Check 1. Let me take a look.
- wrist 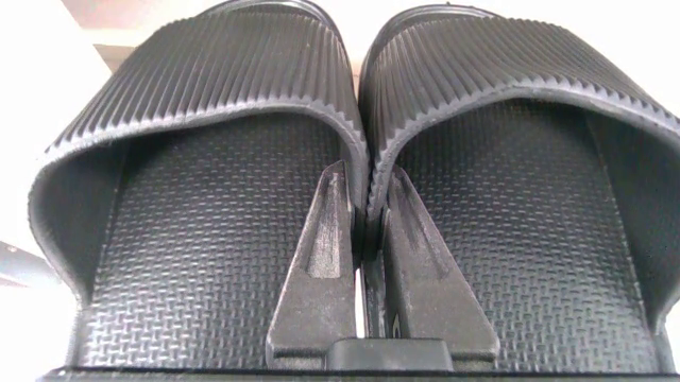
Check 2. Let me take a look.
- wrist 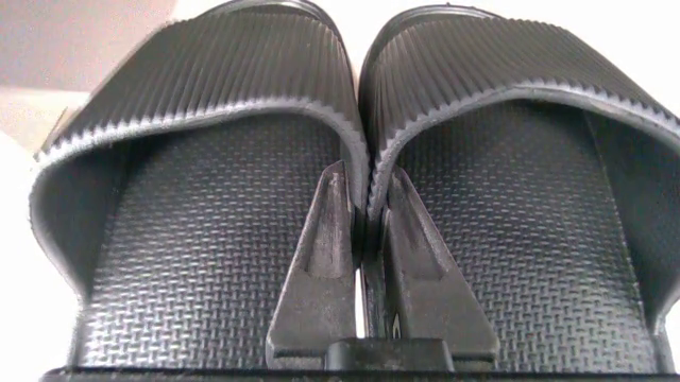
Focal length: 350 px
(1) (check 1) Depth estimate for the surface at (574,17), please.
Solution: 0.38m
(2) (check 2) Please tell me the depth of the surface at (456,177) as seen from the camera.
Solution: 0.14m
